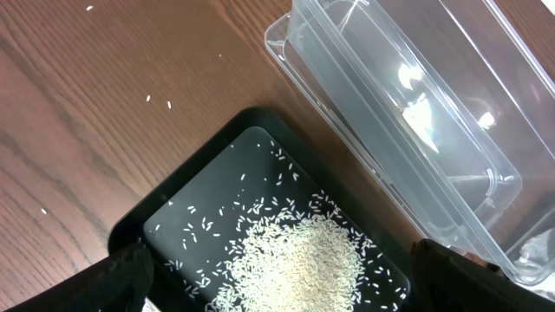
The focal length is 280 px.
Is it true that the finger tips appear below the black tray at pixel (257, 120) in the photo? Yes.
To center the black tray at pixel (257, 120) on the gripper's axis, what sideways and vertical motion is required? Left 23 millimeters, then down 22 millimeters.
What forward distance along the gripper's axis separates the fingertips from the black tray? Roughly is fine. Approximately 209 millimeters.
